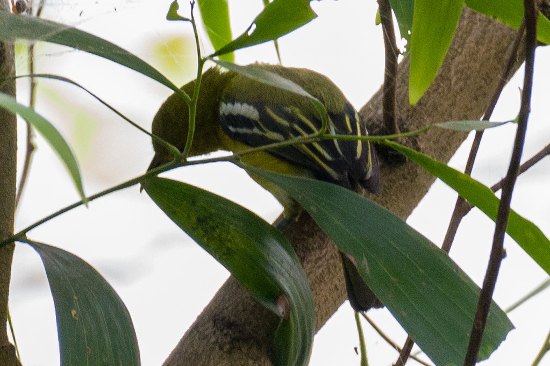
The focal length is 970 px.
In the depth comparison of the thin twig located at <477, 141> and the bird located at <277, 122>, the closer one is the thin twig.
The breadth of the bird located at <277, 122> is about 5.2 centimeters.
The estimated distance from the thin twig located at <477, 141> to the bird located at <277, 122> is 9.3 centimeters.
